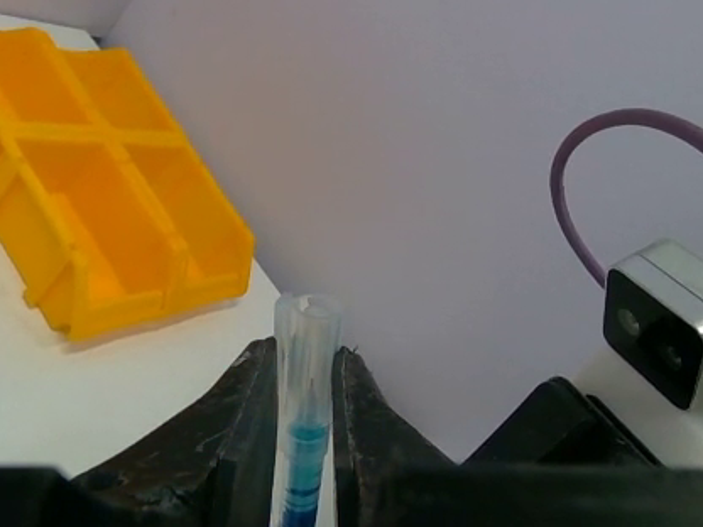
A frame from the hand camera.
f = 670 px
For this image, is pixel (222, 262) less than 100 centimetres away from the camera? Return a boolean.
True
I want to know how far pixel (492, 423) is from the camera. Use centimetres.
79.1 centimetres.
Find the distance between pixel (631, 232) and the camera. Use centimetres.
69.4 centimetres.
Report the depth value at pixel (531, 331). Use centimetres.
75.6 centimetres.
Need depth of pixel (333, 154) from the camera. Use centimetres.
81.8 centimetres.
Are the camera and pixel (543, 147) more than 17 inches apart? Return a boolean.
True
